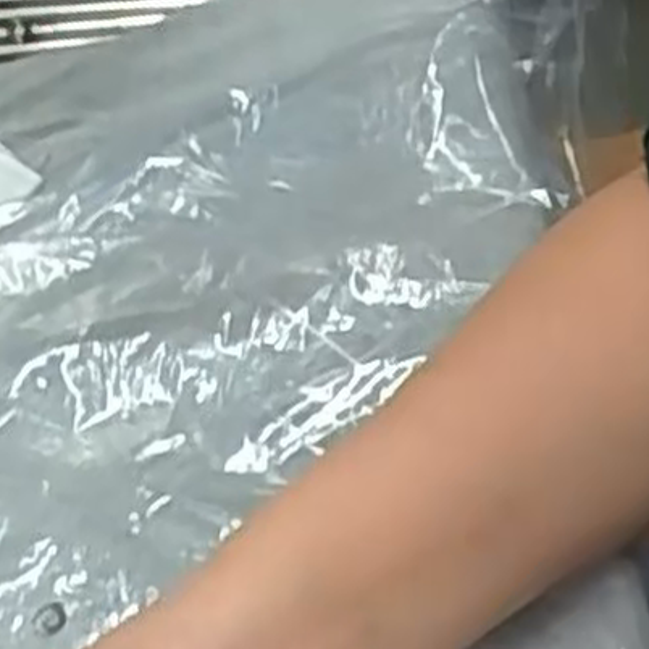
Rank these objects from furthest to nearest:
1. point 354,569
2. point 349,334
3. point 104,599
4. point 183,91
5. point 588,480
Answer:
point 183,91
point 349,334
point 104,599
point 588,480
point 354,569

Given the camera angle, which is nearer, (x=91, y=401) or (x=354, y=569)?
(x=354, y=569)

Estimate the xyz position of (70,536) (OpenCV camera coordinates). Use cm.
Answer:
(-7.8, 6.4, 37.5)

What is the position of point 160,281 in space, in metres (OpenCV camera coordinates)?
(-0.055, -0.014, 0.412)

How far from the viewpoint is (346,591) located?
0.965 feet

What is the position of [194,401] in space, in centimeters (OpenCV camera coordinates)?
(-4.3, 2.5, 40.1)

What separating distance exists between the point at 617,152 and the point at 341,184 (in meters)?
0.499

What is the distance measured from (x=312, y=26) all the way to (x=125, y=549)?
0.745ft

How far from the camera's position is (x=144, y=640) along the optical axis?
0.267 metres

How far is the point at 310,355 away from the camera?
40.4 cm

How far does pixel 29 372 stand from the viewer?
40.3 cm

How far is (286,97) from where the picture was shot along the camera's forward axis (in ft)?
1.525

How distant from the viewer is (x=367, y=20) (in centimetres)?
49.0

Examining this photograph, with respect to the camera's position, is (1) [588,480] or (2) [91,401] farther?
(2) [91,401]

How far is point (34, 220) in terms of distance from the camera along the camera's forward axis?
0.434 metres

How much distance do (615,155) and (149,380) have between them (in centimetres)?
58.0

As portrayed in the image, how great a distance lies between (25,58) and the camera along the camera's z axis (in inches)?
19.69

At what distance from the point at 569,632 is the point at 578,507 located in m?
0.039

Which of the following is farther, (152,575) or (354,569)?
(152,575)

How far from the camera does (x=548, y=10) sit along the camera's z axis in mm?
483

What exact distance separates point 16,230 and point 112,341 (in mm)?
62

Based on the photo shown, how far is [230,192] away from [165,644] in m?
0.205

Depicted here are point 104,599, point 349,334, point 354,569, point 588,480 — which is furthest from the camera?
point 349,334
